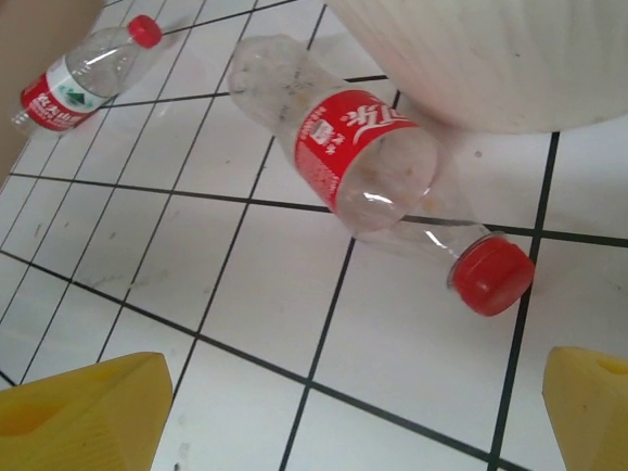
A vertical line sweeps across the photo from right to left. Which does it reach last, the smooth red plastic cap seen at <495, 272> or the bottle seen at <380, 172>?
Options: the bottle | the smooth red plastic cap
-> the bottle
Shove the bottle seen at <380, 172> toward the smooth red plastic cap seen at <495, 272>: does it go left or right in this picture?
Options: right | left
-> right
